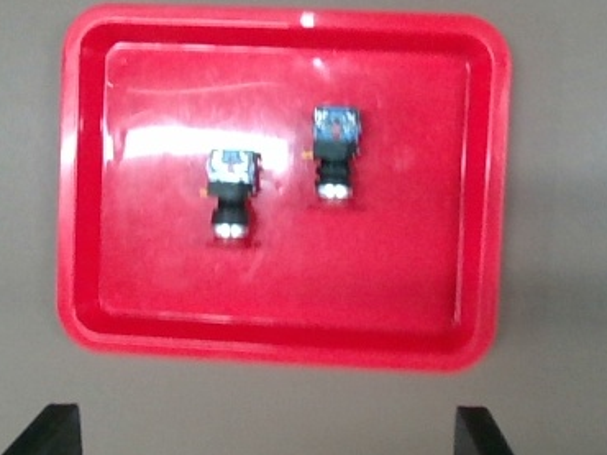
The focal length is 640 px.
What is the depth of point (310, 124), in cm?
49.7
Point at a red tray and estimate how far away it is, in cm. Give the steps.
Pixel: (381, 280)
Edges: (62, 176), (502, 195)
Apparent span = sqrt((502 - 62)^2 + (195 - 176)^2) = 440 px
True span: about 33.0 cm
Distance = focal length * true span / apparent span = 640 * 33.0 / 440 = 48.0 cm
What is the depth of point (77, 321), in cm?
48.8
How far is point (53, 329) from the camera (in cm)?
51.6
